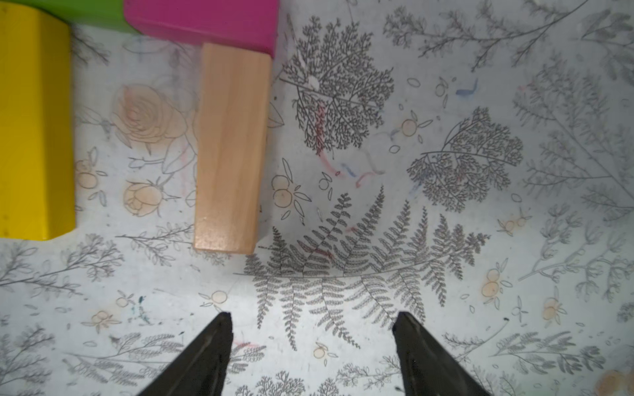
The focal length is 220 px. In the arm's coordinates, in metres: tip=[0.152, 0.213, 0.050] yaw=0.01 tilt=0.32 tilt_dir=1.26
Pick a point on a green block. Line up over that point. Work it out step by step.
Green block: at (100, 13)
Spot straight below the gripper: (308, 275)
Gap right in the image ≈ -0.085 m
Gap up in the image ≈ 0.118 m
Image right, in the arm's axes = (cos(yaw), sin(yaw)) = (cos(0.01), sin(0.01)) = (1.000, 0.010)
Image up, in the arm's axes = (-sin(yaw), cos(yaw)) = (-0.010, 1.000)
Move = gap right × image right + gap up × image up = -0.085 × (1.000, 0.010) + 0.118 × (-0.010, 1.000) = (-0.086, 0.117) m
Target = tip + move = (0.152, 0.213) + (-0.086, 0.117) = (0.066, 0.330) m
Distance to move = √((-0.086)² + 0.117²) = 0.145 m
Lined up already (within 0.02 m)? 0.145 ≥ 0.02, so no
